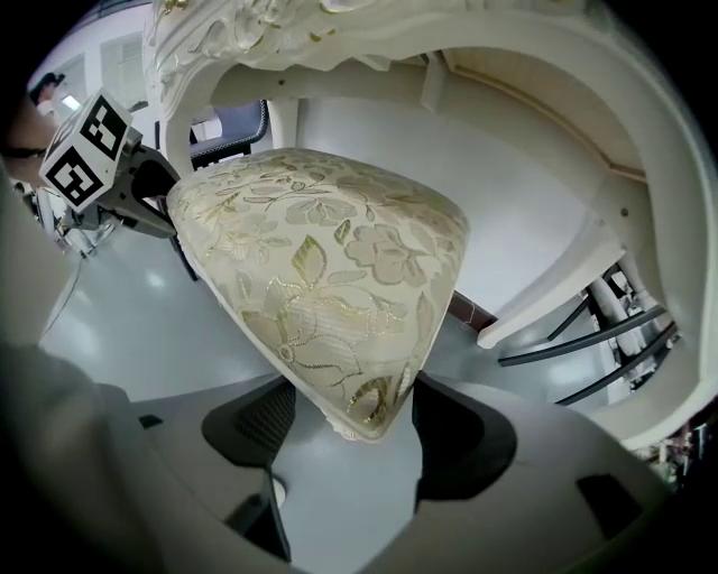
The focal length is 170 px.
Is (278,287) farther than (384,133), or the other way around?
(384,133)

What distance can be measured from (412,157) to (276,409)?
549mm

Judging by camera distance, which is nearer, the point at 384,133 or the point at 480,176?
the point at 480,176

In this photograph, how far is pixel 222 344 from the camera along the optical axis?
363 mm

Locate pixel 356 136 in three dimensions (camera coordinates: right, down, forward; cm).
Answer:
(-0.6, -46.9, 41.4)

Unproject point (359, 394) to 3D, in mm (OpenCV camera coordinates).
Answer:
(1, 48, 70)

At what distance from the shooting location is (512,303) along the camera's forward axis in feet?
1.288

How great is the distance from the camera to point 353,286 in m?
0.091

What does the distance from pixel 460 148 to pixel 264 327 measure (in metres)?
0.513

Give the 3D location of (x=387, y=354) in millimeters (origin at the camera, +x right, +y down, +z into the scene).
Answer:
(14, 32, 79)

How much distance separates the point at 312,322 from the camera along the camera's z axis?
8.1cm

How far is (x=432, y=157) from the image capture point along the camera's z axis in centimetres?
35.1

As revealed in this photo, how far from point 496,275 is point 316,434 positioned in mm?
587

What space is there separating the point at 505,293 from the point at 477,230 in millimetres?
199

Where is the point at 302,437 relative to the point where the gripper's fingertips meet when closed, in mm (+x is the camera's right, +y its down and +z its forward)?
(-109, 255, 169)

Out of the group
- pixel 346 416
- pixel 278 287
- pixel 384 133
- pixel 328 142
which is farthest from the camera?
pixel 328 142

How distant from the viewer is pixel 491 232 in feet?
1.153

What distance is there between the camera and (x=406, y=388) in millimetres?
75

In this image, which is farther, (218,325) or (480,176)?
(218,325)

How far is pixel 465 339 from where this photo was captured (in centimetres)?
44.9

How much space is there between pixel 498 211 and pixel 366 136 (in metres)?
0.420

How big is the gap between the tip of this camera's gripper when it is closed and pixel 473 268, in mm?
477

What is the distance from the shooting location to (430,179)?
38.9cm

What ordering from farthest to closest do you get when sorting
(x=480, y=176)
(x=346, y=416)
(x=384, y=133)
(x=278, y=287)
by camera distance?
(x=384, y=133) → (x=480, y=176) → (x=278, y=287) → (x=346, y=416)

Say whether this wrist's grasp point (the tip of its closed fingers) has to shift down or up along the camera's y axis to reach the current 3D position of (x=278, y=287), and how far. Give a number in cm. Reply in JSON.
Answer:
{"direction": "up", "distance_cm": 5.4}

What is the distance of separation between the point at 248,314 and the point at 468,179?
0.504m

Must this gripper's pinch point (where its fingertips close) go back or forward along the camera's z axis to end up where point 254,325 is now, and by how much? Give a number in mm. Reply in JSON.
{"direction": "back", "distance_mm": 28}
